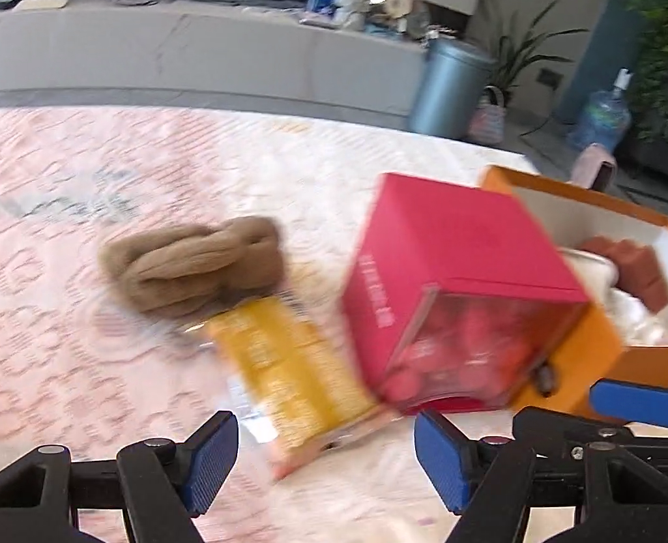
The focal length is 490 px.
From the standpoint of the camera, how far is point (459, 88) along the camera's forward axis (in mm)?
1695

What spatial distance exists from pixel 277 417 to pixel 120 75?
5.350 ft

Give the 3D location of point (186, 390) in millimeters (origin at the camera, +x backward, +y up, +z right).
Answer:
(-289, -74, -93)

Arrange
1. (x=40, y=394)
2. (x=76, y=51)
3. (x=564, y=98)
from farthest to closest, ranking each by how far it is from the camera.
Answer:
(x=564, y=98), (x=76, y=51), (x=40, y=394)

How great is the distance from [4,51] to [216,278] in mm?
1643

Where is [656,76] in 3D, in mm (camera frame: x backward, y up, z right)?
(-2132, 1127, 1804)

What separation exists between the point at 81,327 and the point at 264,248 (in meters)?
0.14

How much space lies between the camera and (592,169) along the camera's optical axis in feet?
5.91

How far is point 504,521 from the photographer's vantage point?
67 millimetres

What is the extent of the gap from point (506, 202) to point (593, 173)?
176.1cm

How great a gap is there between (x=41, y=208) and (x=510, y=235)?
390mm

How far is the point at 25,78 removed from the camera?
1.37 m

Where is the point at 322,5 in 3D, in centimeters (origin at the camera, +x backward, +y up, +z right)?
(-175.2, 107.3, -4.2)

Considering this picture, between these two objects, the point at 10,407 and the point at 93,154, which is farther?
the point at 93,154

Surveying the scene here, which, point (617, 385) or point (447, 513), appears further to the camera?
point (447, 513)

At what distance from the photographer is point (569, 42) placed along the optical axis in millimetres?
2116

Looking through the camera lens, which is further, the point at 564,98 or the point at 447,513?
the point at 564,98

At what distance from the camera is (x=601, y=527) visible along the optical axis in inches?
2.31

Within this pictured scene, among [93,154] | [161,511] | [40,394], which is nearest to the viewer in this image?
[161,511]

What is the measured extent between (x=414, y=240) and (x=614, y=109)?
2.57 m

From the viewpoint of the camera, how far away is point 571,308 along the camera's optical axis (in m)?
0.28

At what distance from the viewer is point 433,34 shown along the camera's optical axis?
1827 mm

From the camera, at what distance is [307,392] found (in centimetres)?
27.9
